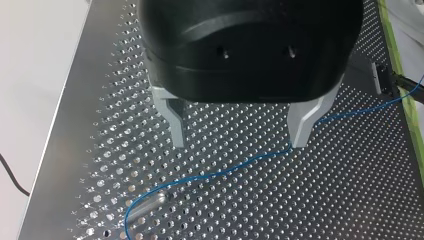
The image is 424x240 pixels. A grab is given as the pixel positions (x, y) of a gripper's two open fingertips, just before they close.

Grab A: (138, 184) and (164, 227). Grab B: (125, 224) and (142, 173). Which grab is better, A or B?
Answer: A

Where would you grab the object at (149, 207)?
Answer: [[147, 191], [155, 218]]

